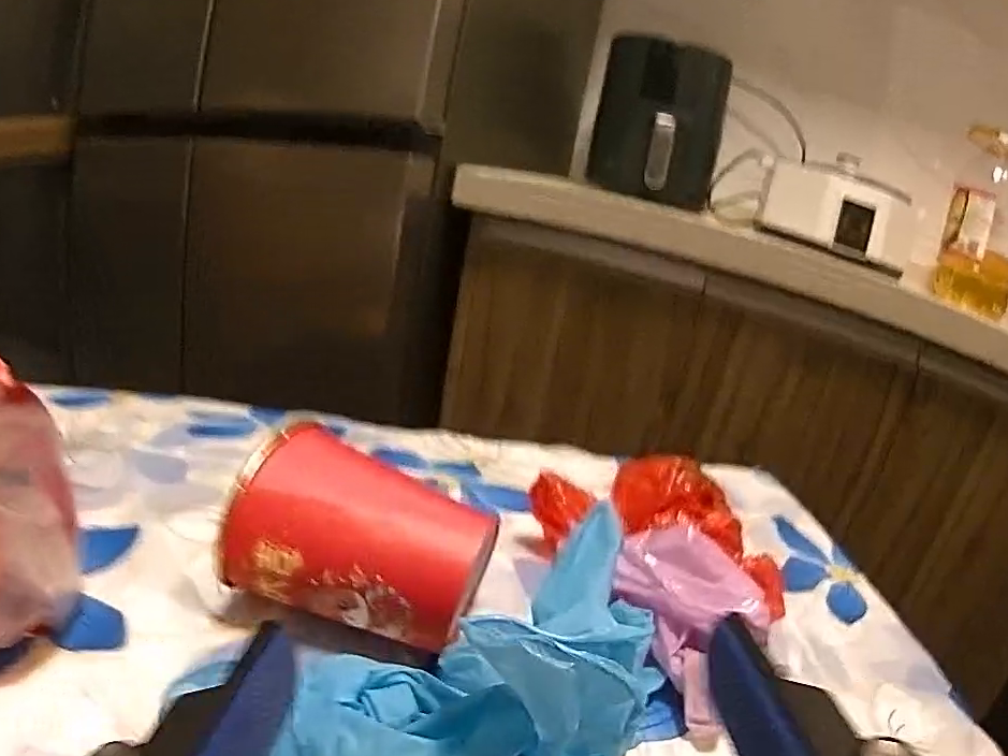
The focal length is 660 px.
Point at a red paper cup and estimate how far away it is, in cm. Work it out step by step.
Location: (350, 551)
Edge pixels: (234, 490), (477, 587)
Size in pixels = √((477 - 234)² + (587 - 490)²) = 262 px
Physical size ≈ 8.7 cm
Distance = focal length × physical size / size in pixels = 660 × 8.7 / 262 = 21.9 cm
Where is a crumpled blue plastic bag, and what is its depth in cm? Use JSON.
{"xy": [468, 722], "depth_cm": 14.7}
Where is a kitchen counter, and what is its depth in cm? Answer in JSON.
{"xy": [832, 273], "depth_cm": 68.2}
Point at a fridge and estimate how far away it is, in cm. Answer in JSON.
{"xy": [294, 98], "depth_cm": 69.9}
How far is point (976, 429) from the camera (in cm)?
68.5
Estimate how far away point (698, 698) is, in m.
0.212
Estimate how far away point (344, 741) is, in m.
0.148
